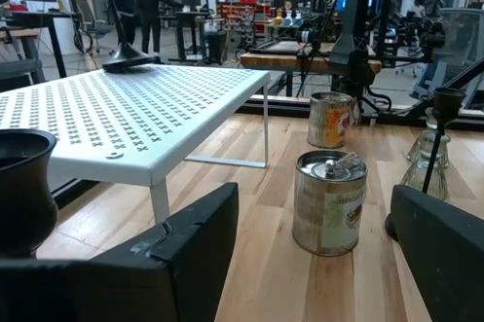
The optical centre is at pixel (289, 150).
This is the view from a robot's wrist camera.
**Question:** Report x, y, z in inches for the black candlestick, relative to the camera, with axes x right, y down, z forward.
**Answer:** (6.1, -1.6, 12.2)

